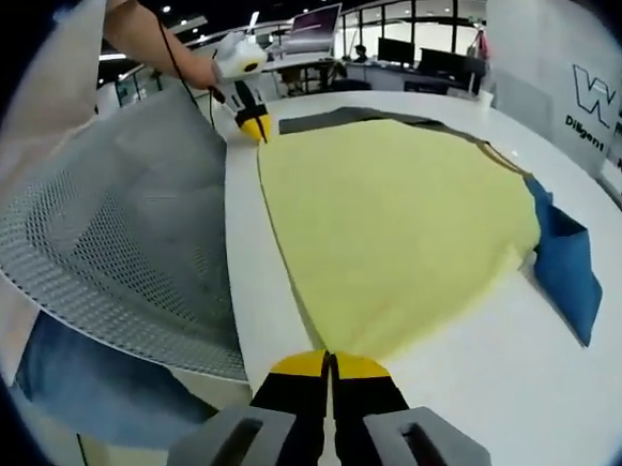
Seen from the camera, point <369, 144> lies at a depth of 32cm.
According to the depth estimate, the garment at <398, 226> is 19cm from the camera.
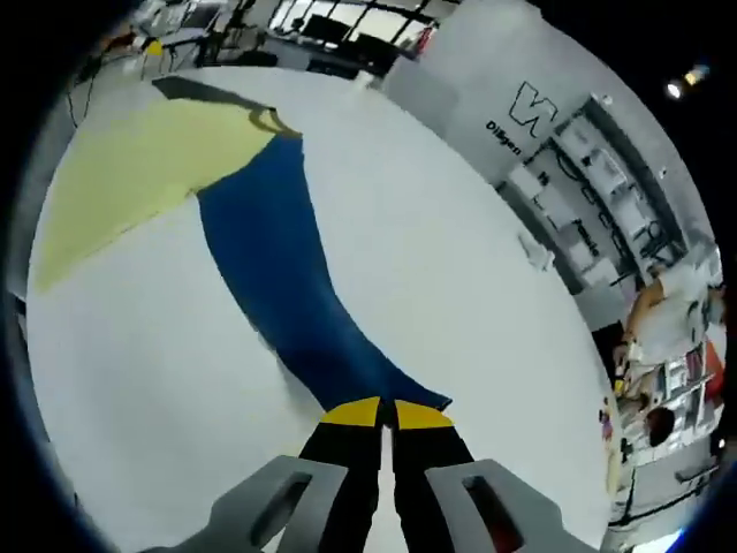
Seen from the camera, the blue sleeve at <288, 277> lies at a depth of 20cm.
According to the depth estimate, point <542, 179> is 181cm from the camera.
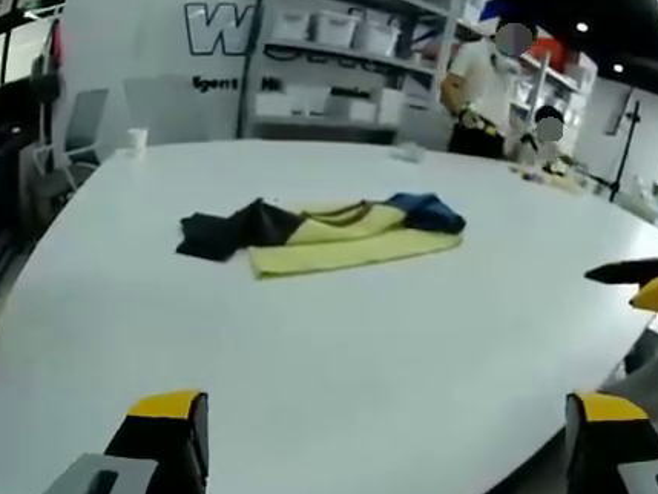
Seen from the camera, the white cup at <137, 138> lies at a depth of 82cm.
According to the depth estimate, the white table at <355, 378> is 28cm from the camera.
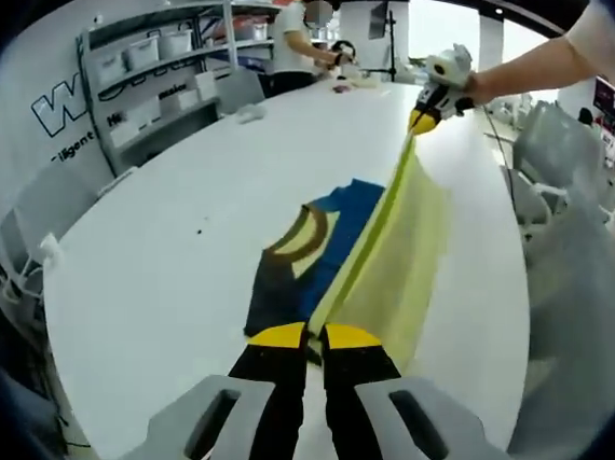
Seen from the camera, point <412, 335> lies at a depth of 23cm.
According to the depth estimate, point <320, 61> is 142cm from the camera.
